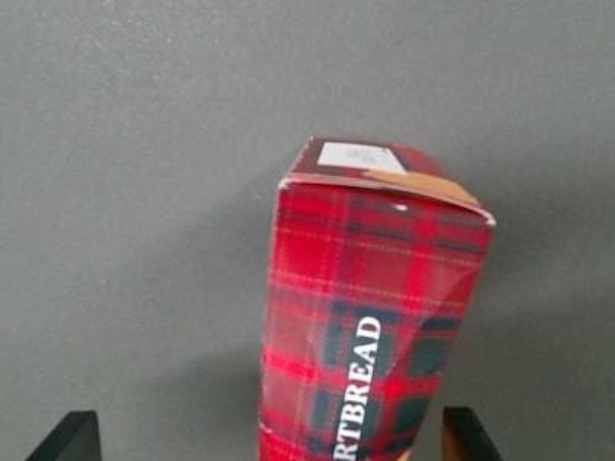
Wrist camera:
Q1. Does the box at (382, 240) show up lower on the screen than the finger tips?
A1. No

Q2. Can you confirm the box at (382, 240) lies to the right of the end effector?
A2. Yes

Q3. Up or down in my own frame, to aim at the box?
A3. Up

